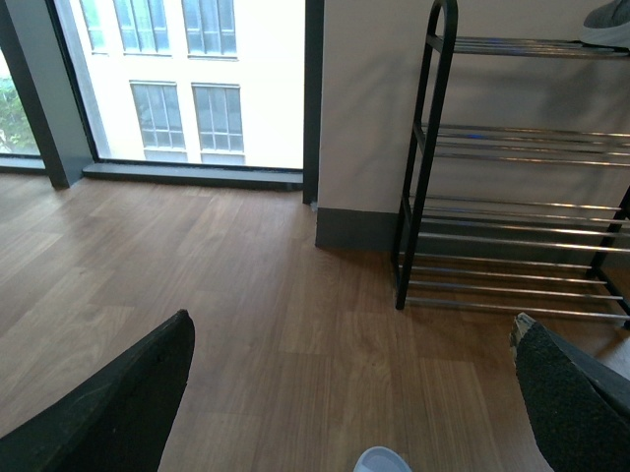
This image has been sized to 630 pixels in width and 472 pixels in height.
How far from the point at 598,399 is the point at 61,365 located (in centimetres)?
85.3

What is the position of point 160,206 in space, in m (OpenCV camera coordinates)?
(-0.499, -0.108, 1.273)

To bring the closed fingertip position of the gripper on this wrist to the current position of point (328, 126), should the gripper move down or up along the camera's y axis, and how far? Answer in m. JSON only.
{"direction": "up", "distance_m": 0.273}

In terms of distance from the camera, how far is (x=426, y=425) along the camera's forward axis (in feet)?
2.042

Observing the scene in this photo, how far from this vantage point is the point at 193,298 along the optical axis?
0.875 metres

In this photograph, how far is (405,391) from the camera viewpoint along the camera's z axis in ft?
2.209

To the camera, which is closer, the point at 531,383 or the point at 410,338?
the point at 531,383

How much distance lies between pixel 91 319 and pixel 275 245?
467 mm

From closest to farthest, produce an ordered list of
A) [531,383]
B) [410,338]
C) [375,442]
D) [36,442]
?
[36,442], [531,383], [375,442], [410,338]

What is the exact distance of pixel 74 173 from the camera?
1410 millimetres

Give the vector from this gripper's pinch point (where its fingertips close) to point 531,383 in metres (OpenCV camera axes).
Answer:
(0.040, 0.011, -0.013)

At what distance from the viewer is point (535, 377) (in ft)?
0.286

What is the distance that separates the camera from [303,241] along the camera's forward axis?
3.574 ft

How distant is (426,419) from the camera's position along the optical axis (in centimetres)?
63.0

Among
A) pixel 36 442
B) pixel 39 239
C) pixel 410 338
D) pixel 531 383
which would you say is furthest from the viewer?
pixel 39 239

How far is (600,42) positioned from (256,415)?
80.4cm

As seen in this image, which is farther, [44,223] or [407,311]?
[44,223]

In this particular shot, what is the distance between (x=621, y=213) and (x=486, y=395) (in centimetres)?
56.4

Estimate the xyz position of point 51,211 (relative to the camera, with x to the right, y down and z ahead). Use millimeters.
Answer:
(-836, -90, 1238)

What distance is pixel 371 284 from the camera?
916 millimetres

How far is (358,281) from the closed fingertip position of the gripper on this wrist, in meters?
0.835

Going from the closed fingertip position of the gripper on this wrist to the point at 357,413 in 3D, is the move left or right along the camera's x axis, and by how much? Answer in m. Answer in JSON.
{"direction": "right", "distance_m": 0.062}

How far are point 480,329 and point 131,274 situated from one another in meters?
0.804

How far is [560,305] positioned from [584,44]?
0.523 meters

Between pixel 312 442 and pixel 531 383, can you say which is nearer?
pixel 531 383

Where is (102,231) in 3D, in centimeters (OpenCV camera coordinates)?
(-61.3, -2.5, 113.2)

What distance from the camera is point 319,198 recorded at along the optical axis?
97.5 cm
